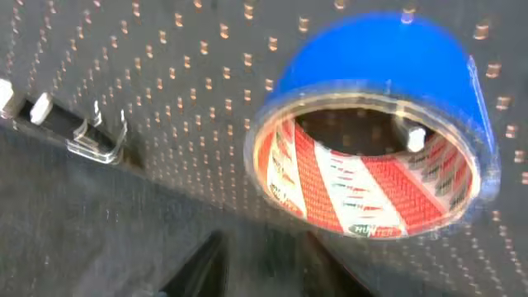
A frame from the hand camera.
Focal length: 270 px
### What left-right shift would put the TCP in line with the pegboard @ <148, 74>? Use millimetres. Reply in plain English.
80 millimeters to the left, roughly.

### Forward gap along the gripper's axis between gripper tips and the pegboard @ <148, 74>? Use millimetres. Reply in plain English.
Looks like 112 millimeters.

### wrist view, how much up or down to line the jaws with the pegboard @ <148, 74>? Use millimetres. Reply in plain English.
Just 33 millimeters up.

